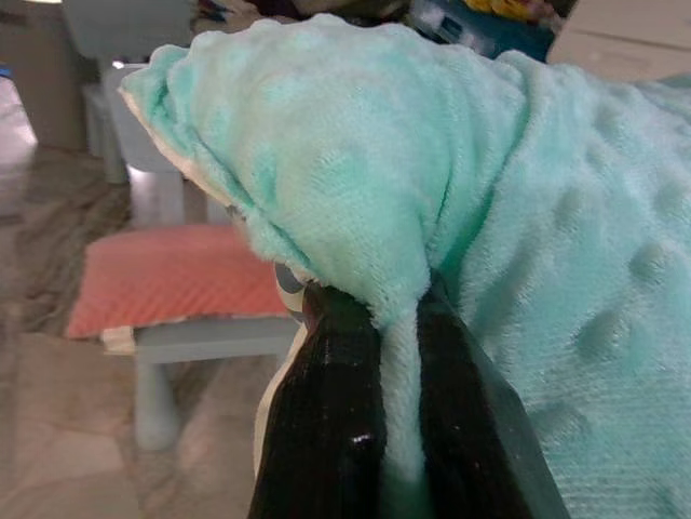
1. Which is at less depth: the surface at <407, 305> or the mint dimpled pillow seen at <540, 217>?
the surface at <407, 305>
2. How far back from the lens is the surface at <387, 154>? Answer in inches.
about 3 inches
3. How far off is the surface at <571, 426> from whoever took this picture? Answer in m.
about 0.08 metres
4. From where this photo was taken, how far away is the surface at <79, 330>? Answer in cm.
about 70 centimetres
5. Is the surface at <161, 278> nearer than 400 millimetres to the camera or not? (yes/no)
no
